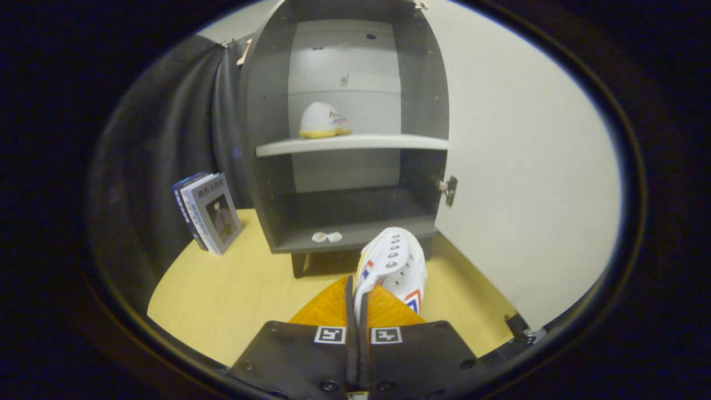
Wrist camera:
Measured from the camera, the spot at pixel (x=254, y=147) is 9.0 in away.
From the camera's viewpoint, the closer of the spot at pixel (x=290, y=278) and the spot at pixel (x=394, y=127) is the spot at pixel (x=290, y=278).
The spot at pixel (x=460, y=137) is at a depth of 10.1 in.
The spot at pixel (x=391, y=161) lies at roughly 22.1 in from the camera.
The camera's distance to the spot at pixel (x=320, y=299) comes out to 4.2 in.
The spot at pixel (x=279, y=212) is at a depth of 13.6 in.
